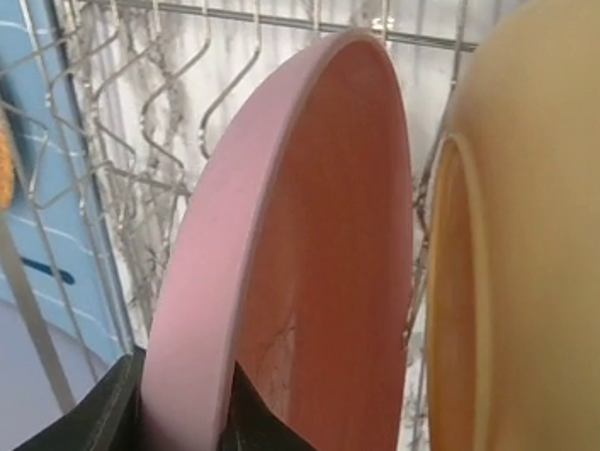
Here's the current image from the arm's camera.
Q: I'd like the distance from the camera to the point at [29, 2]. Reply in plain English.
A: 40.5 cm.
Q: Tell me the distance between the camera and the point at [77, 22]. Reply in plain English.
A: About 39.7 cm.
Q: Estimate, in the real 3D scene, the distance from the point at [189, 313] to the point at [97, 426]. Reply in plain English.
A: About 2.3 cm.
Q: From this vantage point, how far off is the point at [130, 179]? Reply in plain English.
A: It's 42.2 cm away.
Q: How far back from the lens is the point at [189, 313]? Reply in plain English.
A: About 10.8 cm.
Q: Estimate depth: the point at [97, 426]. Reply in plain English.
A: I'd say 9.6 cm.
Q: I'd like the distance from the camera to the point at [192, 370]. Reply in plain English.
A: Approximately 10.4 cm.
Q: What depth does the camera see the point at [315, 249] at? Reply in plain English.
A: It's roughly 22.2 cm from the lens.
